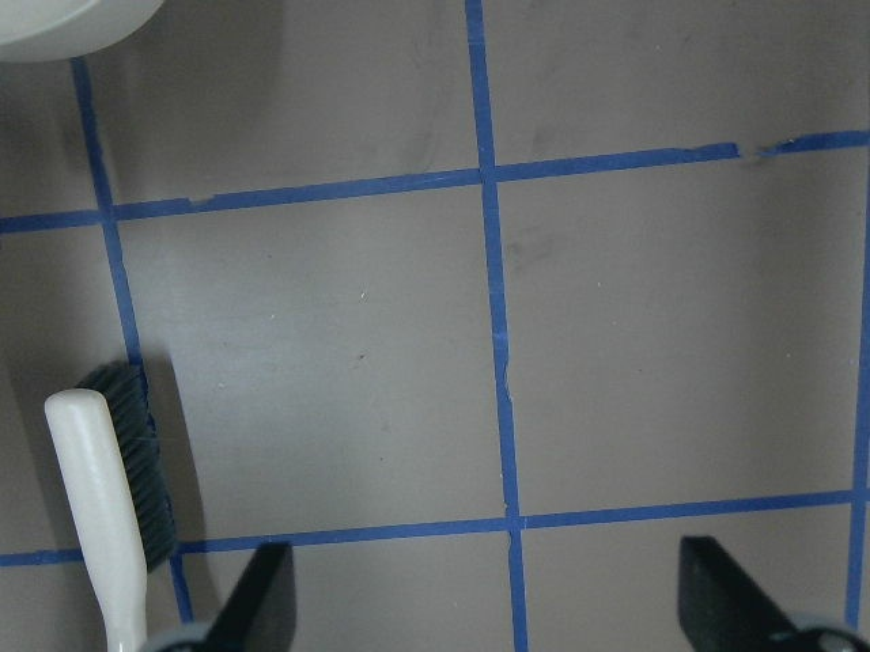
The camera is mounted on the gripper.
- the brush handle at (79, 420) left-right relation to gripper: left
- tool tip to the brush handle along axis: 0.209m
